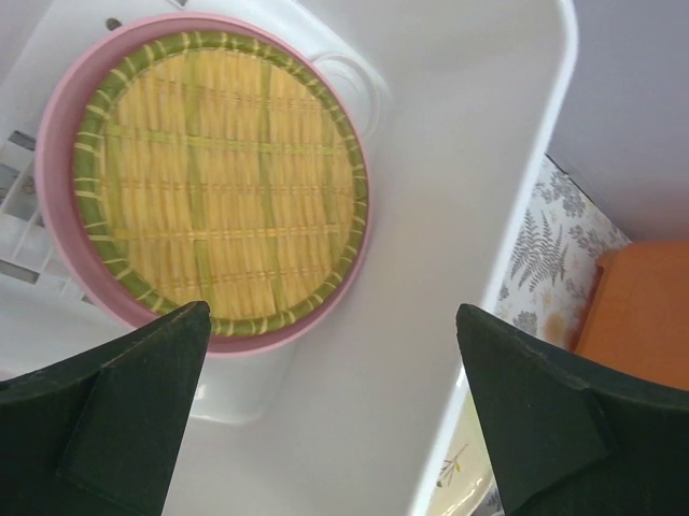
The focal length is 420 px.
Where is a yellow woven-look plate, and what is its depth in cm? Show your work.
Location: (221, 182)
Edge pixels: (221, 32), (221, 334)
Apparent size = 334 - 32 = 302 px
Real size ~ 16.8 cm
Distance from the camera = focal length * real size / apparent size = 420 * 16.8 / 302 = 23.4 cm
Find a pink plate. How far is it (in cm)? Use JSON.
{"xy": [72, 94], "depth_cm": 19.1}
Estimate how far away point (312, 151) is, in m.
0.283
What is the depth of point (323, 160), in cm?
28.8
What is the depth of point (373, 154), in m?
0.346
